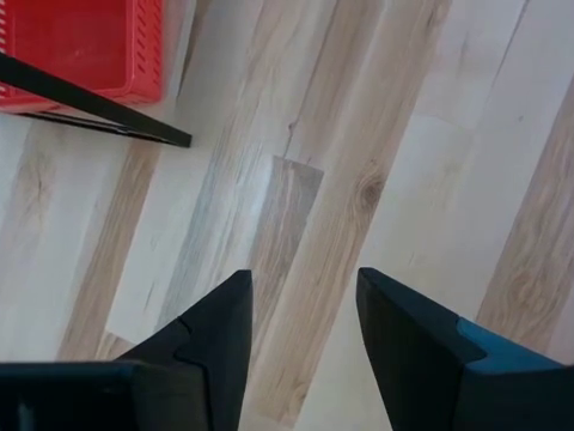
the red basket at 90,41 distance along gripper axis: 246 mm
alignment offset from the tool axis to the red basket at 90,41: left: 156 mm, up: 85 mm
